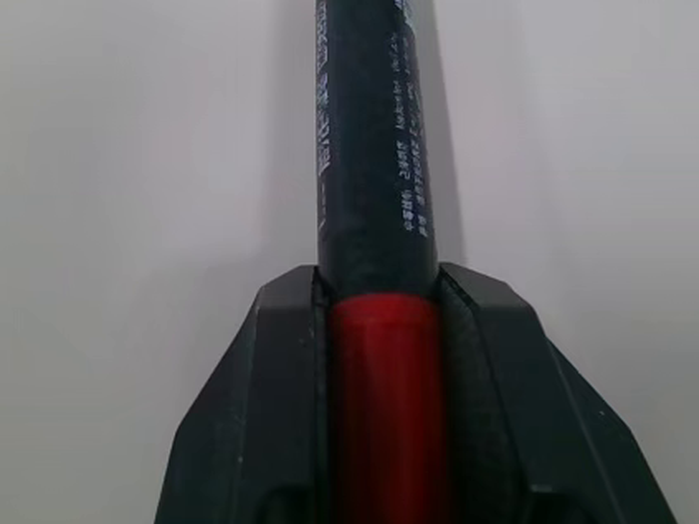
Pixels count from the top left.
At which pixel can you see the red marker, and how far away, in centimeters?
(374, 95), 10 cm
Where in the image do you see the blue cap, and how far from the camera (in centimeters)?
Not in this picture.
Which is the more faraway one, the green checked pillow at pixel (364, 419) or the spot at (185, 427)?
Not in frame.
